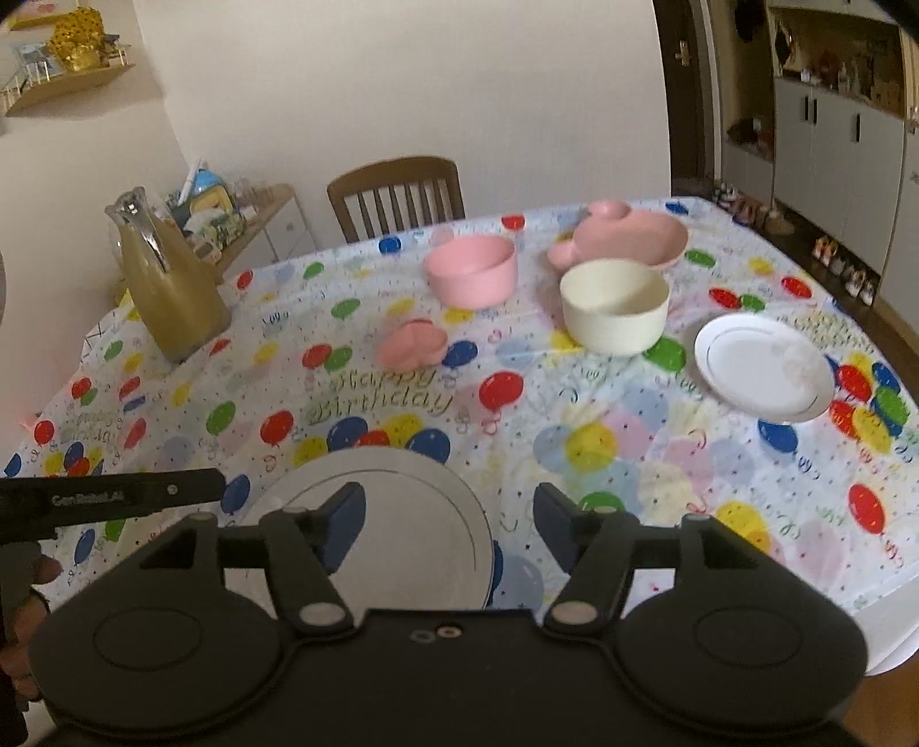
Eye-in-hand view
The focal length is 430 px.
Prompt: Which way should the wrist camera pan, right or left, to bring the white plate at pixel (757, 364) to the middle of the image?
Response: right

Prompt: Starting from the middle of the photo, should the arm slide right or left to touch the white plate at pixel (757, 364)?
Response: right

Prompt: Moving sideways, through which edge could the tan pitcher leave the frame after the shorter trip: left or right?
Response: left

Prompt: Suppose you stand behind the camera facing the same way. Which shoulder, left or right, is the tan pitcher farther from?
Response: right

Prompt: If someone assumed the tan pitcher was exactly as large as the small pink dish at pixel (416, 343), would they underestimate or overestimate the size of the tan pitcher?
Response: underestimate

